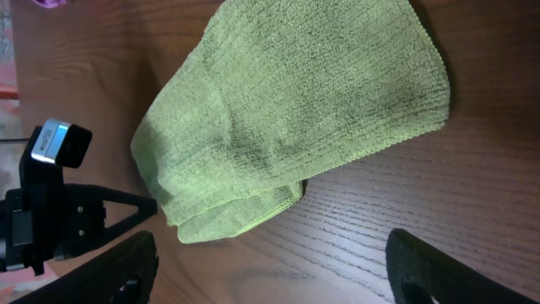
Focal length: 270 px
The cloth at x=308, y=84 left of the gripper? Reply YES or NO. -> NO
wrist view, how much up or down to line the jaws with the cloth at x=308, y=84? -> 3.7 cm up
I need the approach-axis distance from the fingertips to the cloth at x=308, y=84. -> 10.8 cm
